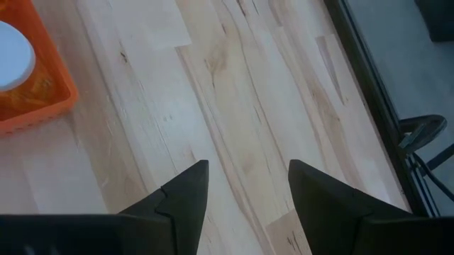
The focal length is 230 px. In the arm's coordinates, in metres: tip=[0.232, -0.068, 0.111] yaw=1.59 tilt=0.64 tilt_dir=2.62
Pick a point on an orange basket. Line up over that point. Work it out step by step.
Orange basket: pixel (33, 103)
Where the gripper would land: (192, 169)
Offset right in the image ≈ -0.118 m
Offset up in the image ≈ 0.042 m
Image right, in the arm's axes = (cos(yaw), sin(yaw)) = (cos(1.59), sin(1.59)) = (-0.019, 1.000)
Image up, in the arm's axes = (-sin(yaw), cos(yaw)) = (-1.000, -0.019)
Move = offset right × image right + offset up × image up = -0.118 × (-0.019, 1.000) + 0.042 × (-1.000, -0.019) = (-0.040, -0.119) m
New position = tip + move = (0.232, -0.068) + (-0.040, -0.119) = (0.192, -0.187) m
Distance to move = √((-0.040)² + (-0.119)²) = 0.126 m
Lined up already (within 0.02 m)? 0.126 ≥ 0.02, so no
